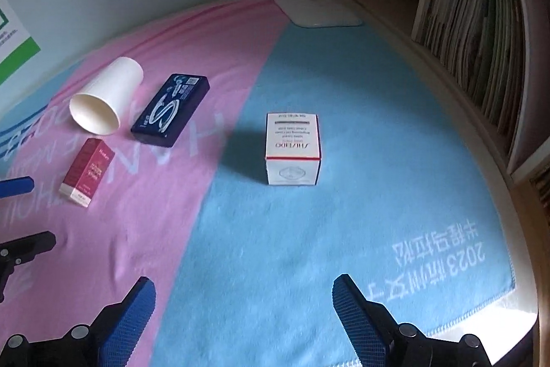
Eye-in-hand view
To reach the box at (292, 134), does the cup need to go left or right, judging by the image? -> right
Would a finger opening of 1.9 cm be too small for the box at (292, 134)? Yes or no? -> yes
